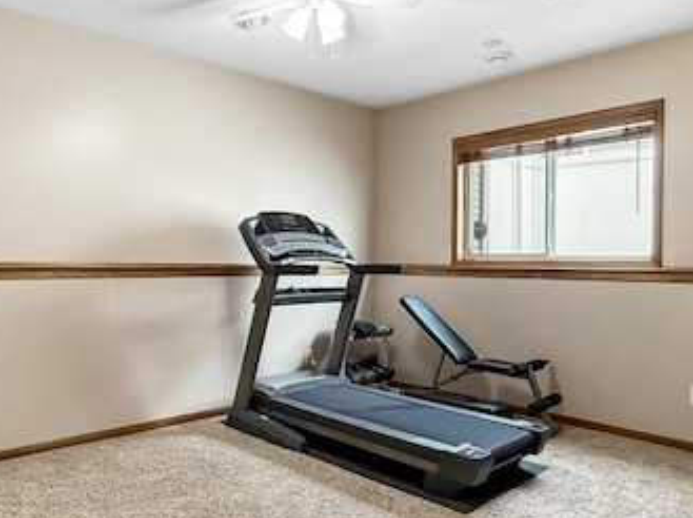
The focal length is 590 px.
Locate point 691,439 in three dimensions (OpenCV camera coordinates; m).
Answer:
(1.94, 1.03, 3.51)

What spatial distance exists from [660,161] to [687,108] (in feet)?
1.02

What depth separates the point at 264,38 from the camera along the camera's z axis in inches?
140

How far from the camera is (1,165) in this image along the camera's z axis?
295 cm

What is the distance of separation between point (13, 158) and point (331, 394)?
2268mm

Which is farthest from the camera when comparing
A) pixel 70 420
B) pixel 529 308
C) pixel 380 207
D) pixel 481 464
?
pixel 380 207

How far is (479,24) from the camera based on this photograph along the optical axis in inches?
134

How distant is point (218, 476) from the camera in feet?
9.19

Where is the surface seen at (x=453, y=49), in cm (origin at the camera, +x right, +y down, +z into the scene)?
(65, -130, 379)

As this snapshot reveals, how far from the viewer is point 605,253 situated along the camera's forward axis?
13.3 feet

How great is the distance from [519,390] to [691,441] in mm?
1030

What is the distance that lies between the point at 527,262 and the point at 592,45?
1.45 metres

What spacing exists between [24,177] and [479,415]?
110 inches

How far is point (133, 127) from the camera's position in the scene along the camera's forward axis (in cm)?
354

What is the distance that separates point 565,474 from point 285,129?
9.69 feet

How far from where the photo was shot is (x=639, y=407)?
3.70 meters

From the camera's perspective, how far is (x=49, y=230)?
3139mm

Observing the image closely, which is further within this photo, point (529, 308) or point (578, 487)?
point (529, 308)

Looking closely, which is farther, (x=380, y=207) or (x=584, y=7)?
(x=380, y=207)

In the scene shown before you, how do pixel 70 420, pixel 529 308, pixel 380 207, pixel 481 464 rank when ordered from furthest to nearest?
pixel 380 207
pixel 529 308
pixel 70 420
pixel 481 464

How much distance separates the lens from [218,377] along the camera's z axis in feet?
13.0

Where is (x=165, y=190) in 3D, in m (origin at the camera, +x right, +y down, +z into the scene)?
(-1.18, -0.44, 3.68)

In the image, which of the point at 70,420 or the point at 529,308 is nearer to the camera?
the point at 70,420
